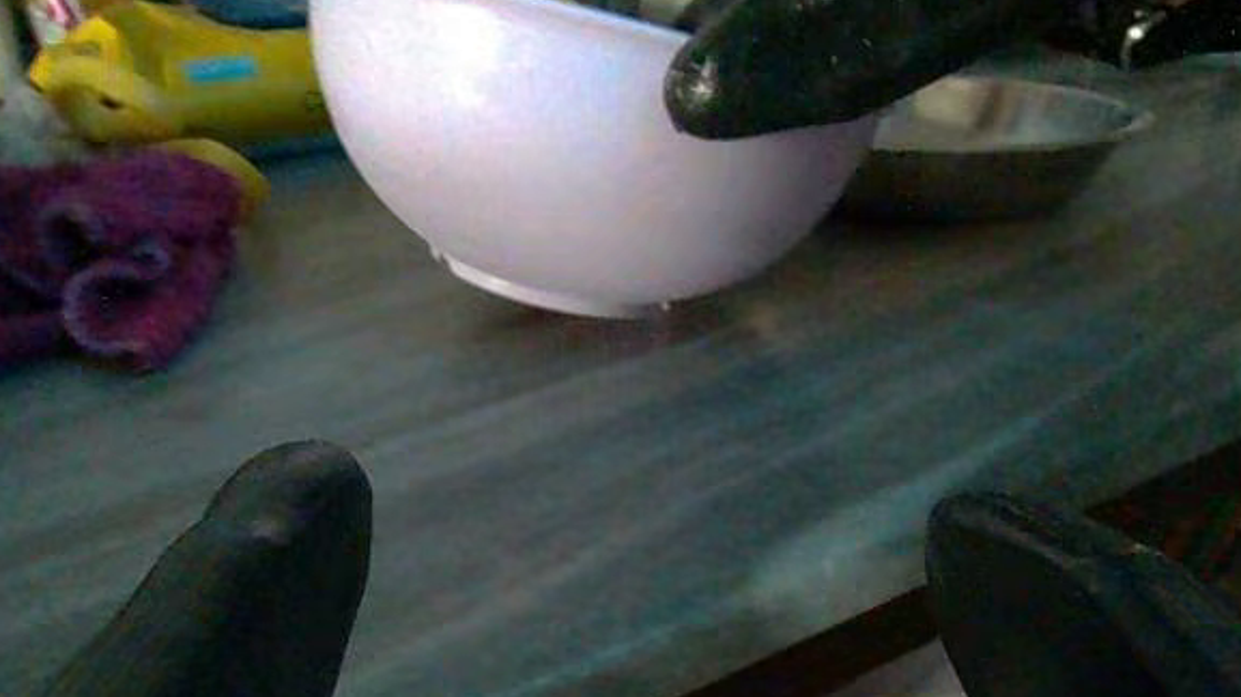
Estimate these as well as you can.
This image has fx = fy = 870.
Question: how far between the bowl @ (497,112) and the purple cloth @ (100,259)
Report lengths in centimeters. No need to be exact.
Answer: Straight line: 13cm.

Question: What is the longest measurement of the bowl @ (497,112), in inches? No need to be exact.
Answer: Somewhere around 4in.

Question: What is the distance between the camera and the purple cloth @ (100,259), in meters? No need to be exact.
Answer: It's about 0.22m away.

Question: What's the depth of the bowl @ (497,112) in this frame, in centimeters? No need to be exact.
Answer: About 16cm from the camera.

